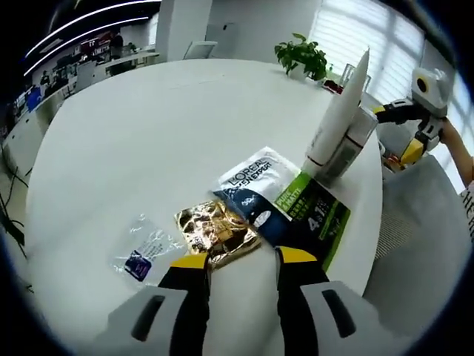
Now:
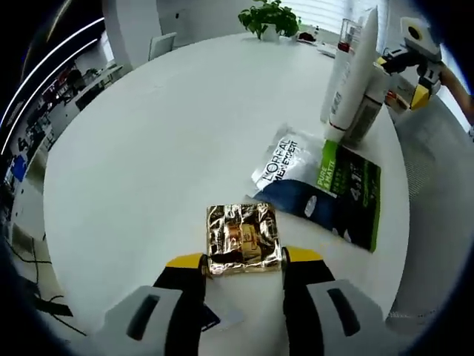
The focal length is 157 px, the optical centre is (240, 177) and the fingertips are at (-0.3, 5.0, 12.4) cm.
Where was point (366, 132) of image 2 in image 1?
[342, 172]
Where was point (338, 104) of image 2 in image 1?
[317, 139]
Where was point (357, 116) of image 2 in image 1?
[335, 154]
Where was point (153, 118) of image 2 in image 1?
[165, 109]
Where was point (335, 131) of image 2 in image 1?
[313, 165]
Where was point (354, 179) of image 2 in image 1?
[316, 212]
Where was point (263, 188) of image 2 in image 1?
[225, 188]
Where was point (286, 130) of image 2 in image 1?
[266, 152]
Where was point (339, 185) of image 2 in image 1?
[298, 211]
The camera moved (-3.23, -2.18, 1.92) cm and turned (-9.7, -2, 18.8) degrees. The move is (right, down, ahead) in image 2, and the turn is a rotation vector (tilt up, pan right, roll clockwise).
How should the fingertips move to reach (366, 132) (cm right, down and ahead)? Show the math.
Same point in image 1: (342, 172)
Lens distortion: too large to triangulate
Depth ~ 14.5 cm
Right of the camera ~ 15.9 cm
Down from the camera ~ -5.8 cm
Offset = (right, down, depth) - fingertips = (15.9, -5.8, 14.5) - (-0.3, 5.0, 12.4) = (16.2, -10.8, 2.1) cm
Would the fingertips close on that exact spot? no
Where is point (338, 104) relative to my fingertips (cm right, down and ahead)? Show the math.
Same point in image 1: (317, 139)
Lens distortion: too large to triangulate
Depth ~ 13.2 cm
Right of the camera ~ 10.6 cm
Down from the camera ~ -7.9 cm
Offset = (right, down, depth) - fingertips = (10.6, -7.9, 13.2) - (-0.3, 5.0, 12.4) = (10.9, -12.9, 0.8) cm
Would the fingertips close on that exact spot? no
